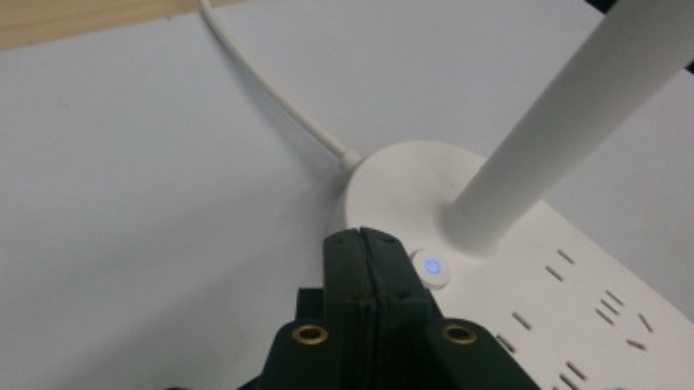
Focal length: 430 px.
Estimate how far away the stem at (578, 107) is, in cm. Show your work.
Real span ~ 2.1 cm
Edge pixels: (554, 81), (607, 138)
Apparent span = sqrt((607 - 554)**2 + (138 - 81)**2) = 78 px
Distance from the camera = focal length * real span / apparent span = 430 * 2.1 / 78 = 11.6 cm
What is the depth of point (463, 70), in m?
0.30
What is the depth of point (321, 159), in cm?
21.7
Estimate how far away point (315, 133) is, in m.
0.21
